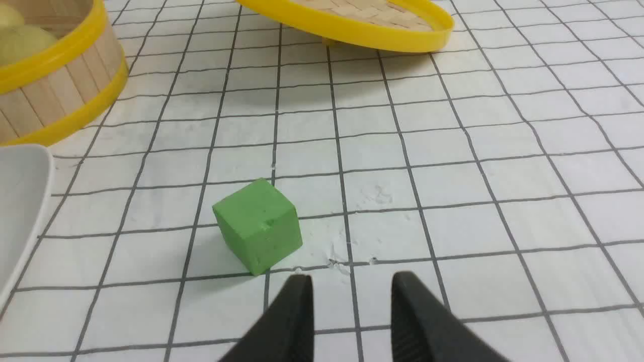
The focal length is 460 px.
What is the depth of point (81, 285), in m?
0.263
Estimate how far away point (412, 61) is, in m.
0.429
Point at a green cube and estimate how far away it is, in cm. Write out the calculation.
Location: (255, 214)
Edges: (238, 190), (282, 258)
Size in pixels = √((282 - 238)² + (258 - 190)²) = 81 px
Actual size ≈ 4.7 cm
Distance from the camera = focal length × actual size / size in pixels = 460 × 4.7 / 81 = 26.7 cm
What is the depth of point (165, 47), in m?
0.479
